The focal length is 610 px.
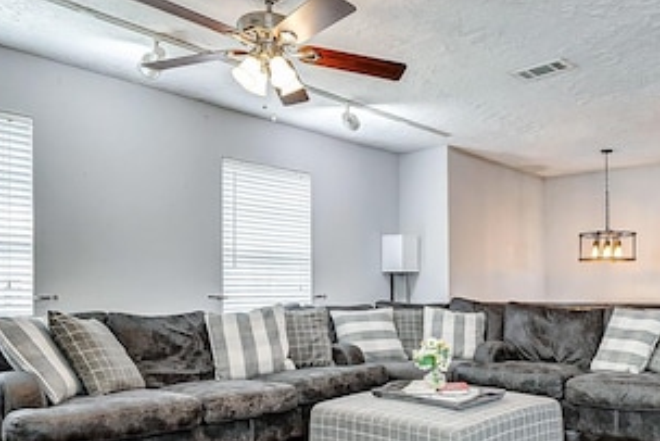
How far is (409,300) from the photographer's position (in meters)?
6.44

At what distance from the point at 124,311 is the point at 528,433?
295cm

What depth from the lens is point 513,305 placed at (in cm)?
526

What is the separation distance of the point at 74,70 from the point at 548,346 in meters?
4.02

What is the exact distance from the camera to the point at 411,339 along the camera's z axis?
18.0 feet

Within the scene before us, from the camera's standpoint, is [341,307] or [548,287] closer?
[341,307]

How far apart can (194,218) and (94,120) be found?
966 mm

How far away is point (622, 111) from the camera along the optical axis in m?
4.89

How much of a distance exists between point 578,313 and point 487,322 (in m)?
0.82

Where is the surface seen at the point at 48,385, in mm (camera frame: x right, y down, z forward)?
(-1453, 890, 3417)

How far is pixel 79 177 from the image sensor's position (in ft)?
14.7

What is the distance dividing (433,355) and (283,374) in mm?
1456

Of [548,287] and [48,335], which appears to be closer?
[48,335]

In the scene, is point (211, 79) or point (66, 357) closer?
point (66, 357)

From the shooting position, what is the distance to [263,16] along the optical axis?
2.98m

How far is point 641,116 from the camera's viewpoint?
498 centimetres

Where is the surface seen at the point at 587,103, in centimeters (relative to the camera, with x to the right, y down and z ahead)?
(204, -92, 472)

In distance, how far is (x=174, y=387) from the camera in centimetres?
397

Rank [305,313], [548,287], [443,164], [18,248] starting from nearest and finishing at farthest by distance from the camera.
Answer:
[18,248] < [305,313] < [443,164] < [548,287]

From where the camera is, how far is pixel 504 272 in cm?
696

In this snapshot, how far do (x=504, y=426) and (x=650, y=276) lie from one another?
15.4 feet

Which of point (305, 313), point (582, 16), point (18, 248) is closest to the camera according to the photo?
point (582, 16)

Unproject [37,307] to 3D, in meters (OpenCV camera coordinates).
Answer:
(-1.83, 0.58, 4.21)
